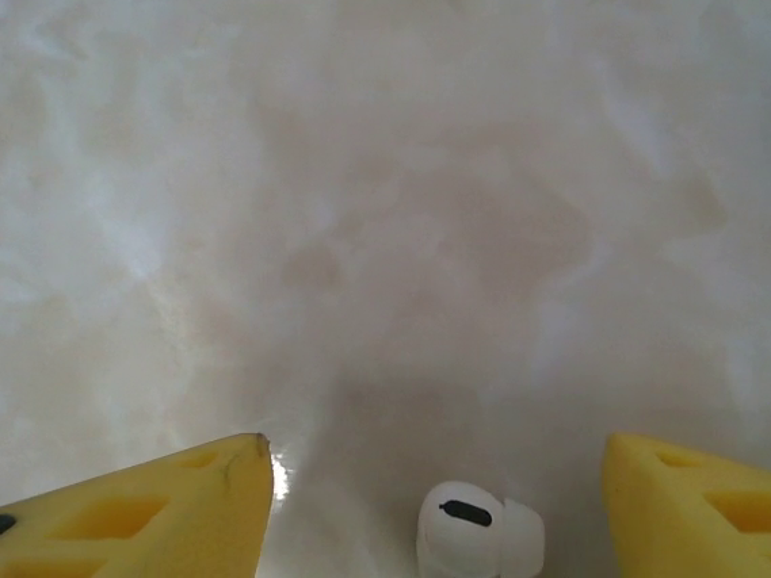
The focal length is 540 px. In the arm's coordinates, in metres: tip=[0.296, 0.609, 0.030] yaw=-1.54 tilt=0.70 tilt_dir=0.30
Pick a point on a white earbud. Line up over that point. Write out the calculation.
White earbud: pixel (477, 534)
Going straight down, the gripper lands at: (447, 452)
Error right in the image ≈ 0.007 m
Error up in the image ≈ -0.012 m
Image right, in the arm's axes = (cos(yaw), sin(yaw)) = (cos(-1.54), sin(-1.54)) = (0.031, -1.000)
Image up, in the arm's axes = (-sin(yaw), cos(yaw)) = (1.000, 0.031)
Move = error right · image right + error up · image up = 0.007 · (0.031, -1.000) + (-0.012) · (1.000, 0.031) = (-0.012, -0.007) m
Goal = tip + move = (0.296, 0.609) + (-0.012, -0.007) = (0.284, 0.602) m
Distance to move = √((-0.012)² + (-0.007)²) = 0.014 m
Lined up to begin with (within 0.02 m)? 0.014 < 0.02, so yes
